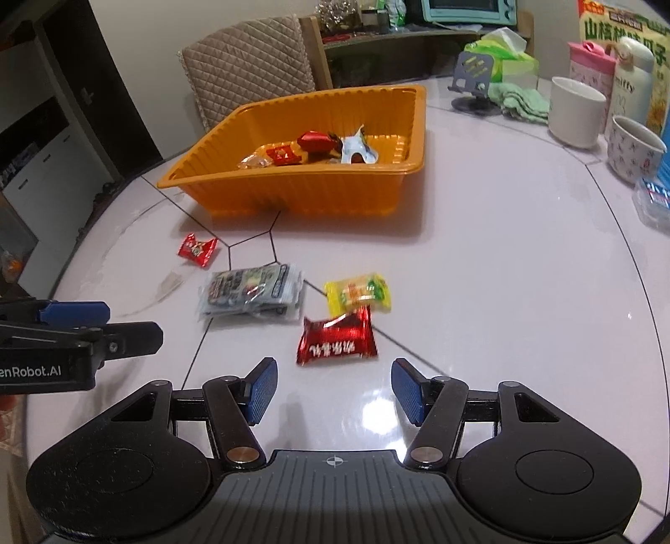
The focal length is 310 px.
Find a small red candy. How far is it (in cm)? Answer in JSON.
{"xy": [345, 335], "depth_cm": 20.4}
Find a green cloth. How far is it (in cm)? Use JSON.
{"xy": [524, 104], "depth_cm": 34.7}
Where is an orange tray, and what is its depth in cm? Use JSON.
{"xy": [392, 114], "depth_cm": 35.5}
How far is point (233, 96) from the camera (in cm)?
92.3
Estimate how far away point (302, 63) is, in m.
0.890
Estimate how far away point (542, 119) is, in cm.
34.9
